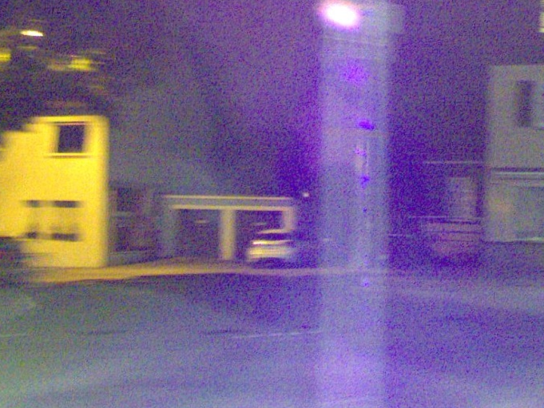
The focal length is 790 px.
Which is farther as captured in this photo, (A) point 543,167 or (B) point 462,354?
(A) point 543,167

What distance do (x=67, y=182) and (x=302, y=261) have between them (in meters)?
10.5

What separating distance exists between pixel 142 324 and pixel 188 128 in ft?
92.3

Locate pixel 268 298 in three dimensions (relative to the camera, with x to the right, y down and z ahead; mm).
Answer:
(-36, 1708, 14842)

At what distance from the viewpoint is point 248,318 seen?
471 inches

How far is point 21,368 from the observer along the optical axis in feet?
26.1

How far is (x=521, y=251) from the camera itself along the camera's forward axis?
85.6 feet

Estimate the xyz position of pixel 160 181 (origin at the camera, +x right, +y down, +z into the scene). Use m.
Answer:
(-4.92, -0.95, 36.43)

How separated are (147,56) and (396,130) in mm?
17883

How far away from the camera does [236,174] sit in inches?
2586

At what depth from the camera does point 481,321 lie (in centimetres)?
1155

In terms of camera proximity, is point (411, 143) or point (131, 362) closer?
point (131, 362)

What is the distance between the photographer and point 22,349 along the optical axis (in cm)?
918

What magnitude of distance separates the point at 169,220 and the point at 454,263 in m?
15.8

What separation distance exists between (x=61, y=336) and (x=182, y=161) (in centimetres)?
2844

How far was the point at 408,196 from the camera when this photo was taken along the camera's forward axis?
35561mm

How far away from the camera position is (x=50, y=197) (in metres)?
33.0

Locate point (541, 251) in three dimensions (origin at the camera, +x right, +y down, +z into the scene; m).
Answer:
(9.17, 1.57, 25.85)

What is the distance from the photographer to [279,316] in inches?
476

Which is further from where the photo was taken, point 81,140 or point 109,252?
point 81,140

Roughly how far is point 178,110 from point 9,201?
869cm

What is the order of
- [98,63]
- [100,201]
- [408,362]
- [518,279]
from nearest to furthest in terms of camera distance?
[408,362]
[518,279]
[98,63]
[100,201]

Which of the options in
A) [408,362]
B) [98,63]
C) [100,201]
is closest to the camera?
[408,362]
